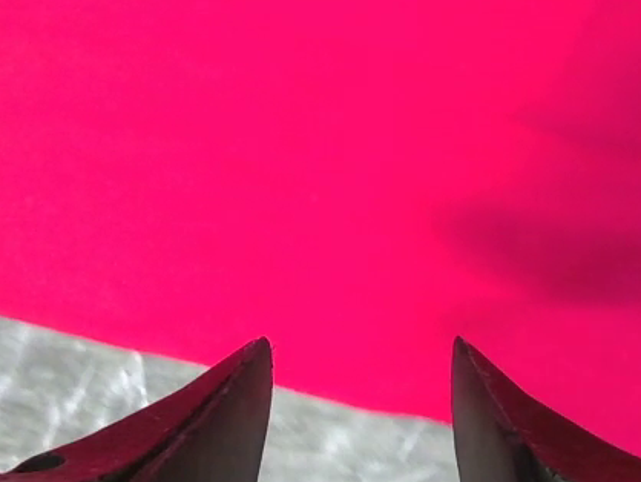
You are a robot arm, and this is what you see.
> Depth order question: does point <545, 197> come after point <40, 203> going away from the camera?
No.
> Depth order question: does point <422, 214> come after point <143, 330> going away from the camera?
No.
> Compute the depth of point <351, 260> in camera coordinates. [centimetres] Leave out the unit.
21.5
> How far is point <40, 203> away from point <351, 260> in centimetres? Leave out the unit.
11.7
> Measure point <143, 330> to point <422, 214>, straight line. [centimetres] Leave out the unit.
12.0
